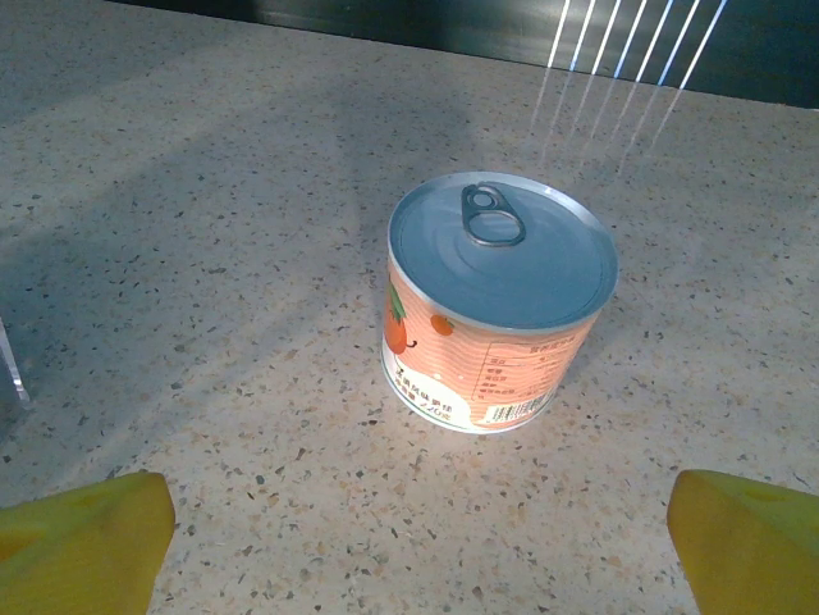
Query: For a two-finger grasp, how wide is the orange-labelled tin can @ column 499, row 301?
Result: 2.6 inches.
Query: What is the longest dimension of the orange-labelled tin can @ column 499, row 301?
Result: 3.8 inches.
Query: distance camera the orange-labelled tin can @ column 499, row 301
Result: 5.8 inches.
